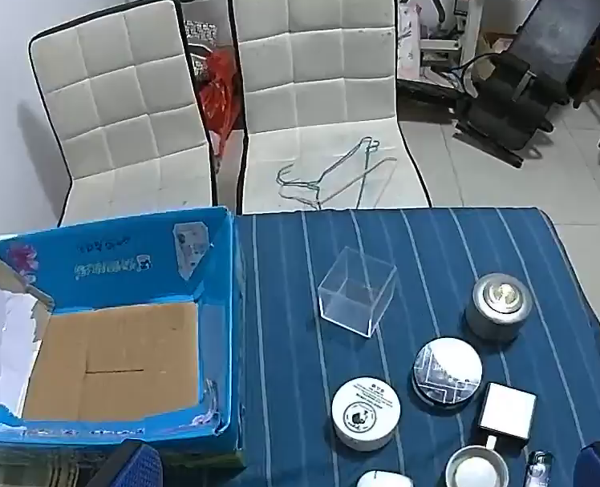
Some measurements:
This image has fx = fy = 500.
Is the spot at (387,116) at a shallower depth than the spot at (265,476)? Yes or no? no
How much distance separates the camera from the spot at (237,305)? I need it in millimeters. 477 mm
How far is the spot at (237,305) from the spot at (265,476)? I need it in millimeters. 178 mm
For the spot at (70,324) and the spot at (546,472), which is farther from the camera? the spot at (70,324)
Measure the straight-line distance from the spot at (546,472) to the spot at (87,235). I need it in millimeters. 582 mm
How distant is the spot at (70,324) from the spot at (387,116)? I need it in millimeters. 974 mm
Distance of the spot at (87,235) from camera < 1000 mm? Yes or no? yes
